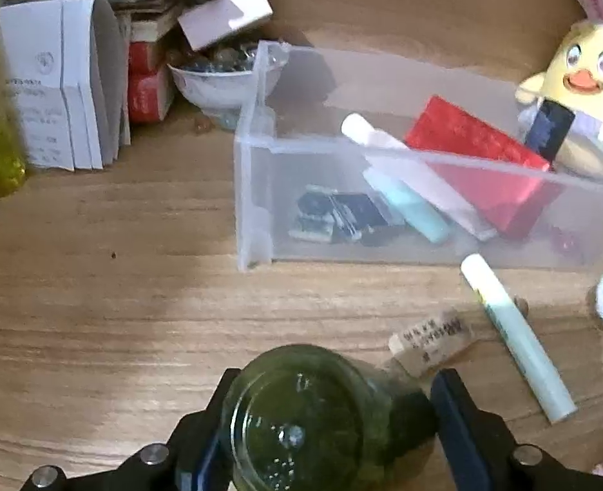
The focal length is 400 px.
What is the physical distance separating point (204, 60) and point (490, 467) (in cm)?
32.7

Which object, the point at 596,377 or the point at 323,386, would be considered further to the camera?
the point at 596,377

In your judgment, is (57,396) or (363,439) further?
(57,396)

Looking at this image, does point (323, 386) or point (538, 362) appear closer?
point (323, 386)

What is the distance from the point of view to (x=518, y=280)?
0.225m

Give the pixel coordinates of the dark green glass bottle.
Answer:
[307,435]

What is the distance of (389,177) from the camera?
177 mm

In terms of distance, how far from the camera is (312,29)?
1.187 ft

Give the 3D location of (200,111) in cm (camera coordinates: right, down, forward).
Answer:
(-9.5, -12.4, 34.5)

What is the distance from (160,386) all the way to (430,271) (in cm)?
16.0

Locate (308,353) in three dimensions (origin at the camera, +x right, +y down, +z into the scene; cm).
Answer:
(0.2, 2.5, 9.0)

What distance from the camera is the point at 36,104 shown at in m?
0.230

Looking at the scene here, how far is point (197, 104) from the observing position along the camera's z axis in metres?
0.320

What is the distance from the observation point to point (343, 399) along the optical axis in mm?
83

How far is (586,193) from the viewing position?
182 millimetres

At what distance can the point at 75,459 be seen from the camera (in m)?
0.128

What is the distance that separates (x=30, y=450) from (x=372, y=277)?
0.197 metres

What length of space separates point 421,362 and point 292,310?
2.68 inches
